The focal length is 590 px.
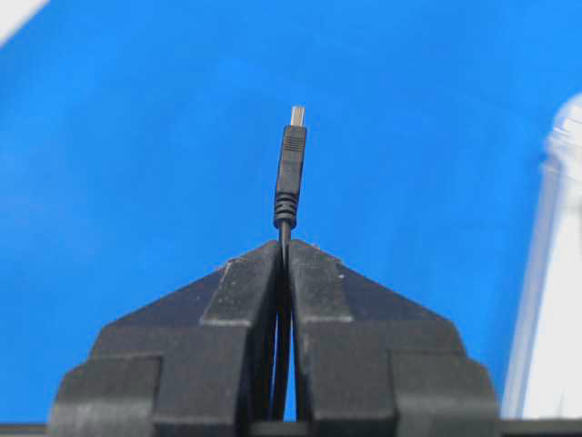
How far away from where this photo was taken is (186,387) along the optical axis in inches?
3.14

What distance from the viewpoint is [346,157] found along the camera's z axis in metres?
0.307

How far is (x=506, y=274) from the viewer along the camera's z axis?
0.281 m

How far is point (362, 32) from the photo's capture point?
14.24 inches

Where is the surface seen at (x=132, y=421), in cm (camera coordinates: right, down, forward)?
(-2.1, 2.6, 7.8)

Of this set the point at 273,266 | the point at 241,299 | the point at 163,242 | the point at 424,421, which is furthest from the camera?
the point at 163,242

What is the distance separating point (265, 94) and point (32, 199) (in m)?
0.132

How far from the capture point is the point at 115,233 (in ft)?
0.876

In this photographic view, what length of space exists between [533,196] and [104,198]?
0.709 feet

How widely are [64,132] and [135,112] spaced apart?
0.037 m

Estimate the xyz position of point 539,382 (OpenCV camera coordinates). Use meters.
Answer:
(0.107, 0.066, 0.251)

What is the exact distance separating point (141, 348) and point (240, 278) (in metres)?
0.037

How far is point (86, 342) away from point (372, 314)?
171 mm

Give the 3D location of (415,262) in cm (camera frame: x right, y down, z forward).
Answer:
(6.0, 1.7, 27.8)

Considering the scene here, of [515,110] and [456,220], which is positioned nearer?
[456,220]

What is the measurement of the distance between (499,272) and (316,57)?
160 mm

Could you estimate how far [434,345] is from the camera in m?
0.087

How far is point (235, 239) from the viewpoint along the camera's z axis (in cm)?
27.3

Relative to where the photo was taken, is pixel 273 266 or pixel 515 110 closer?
pixel 273 266

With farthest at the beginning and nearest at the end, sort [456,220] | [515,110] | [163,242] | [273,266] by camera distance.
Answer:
[515,110]
[456,220]
[163,242]
[273,266]

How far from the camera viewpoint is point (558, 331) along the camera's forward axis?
0.265 metres

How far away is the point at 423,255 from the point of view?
281 millimetres

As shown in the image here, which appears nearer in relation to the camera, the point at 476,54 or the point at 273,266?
the point at 273,266
